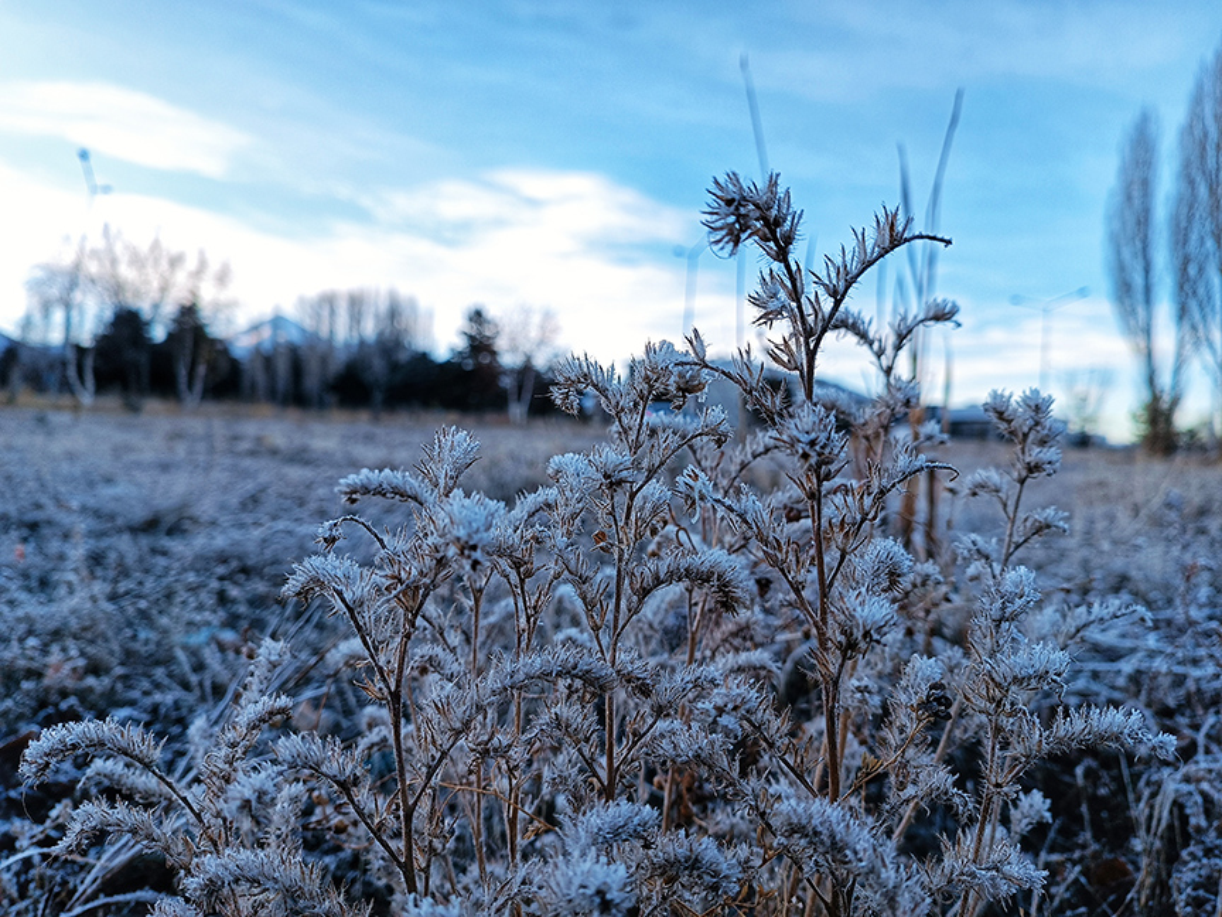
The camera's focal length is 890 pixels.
- What's the distance to the frosted leaf at pixel [86, 743] from the camera position?
1) 31.7 centimeters
2) 21.3 centimeters
- 1
- Estimate the distance between the camera and the spot at pixel [1198, 692].
1) 26.5 centimeters
2) 11.7 centimeters
3) 17.6 centimeters
4) 39.9 centimeters
- 4
- What's the depth of the spot at pixel [65, 688] in this frame?
1) 38.7 centimeters
2) 21.8 centimeters
- 1
